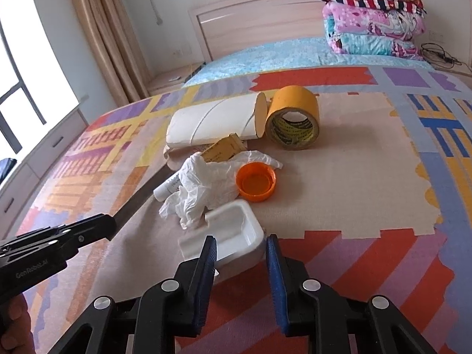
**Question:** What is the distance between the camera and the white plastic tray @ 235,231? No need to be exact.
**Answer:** Depth: 15 centimeters.

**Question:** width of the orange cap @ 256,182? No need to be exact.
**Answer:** 3 centimeters wide.

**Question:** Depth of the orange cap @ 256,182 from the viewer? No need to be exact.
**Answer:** I'd say 18 centimeters.

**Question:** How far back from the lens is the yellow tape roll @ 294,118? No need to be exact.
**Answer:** About 23 centimeters.

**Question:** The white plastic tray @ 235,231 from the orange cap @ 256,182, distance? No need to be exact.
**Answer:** It's about 5 centimeters.

